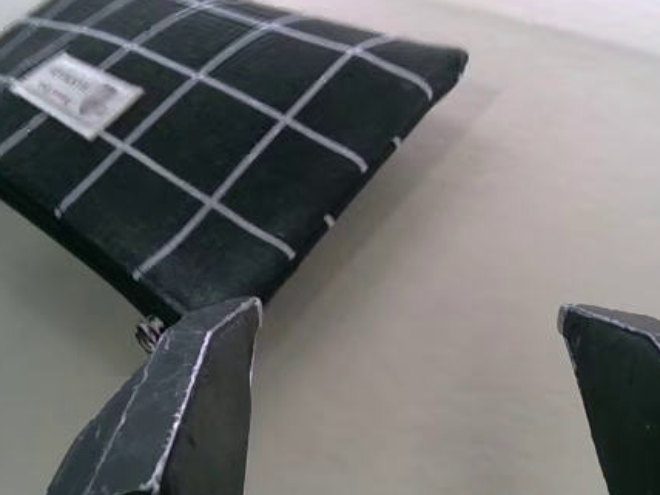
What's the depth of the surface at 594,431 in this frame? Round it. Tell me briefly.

Roughly 9 cm.

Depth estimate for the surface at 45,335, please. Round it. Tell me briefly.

Roughly 19 cm.

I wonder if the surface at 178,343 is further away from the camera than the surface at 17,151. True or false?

false

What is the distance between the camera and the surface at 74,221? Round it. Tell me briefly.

The surface at 74,221 sits about 19 cm away.

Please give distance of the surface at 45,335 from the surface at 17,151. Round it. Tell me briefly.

I'd say 6 cm.

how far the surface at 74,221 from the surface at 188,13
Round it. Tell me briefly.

About 10 cm apart.

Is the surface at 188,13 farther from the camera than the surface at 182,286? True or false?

true

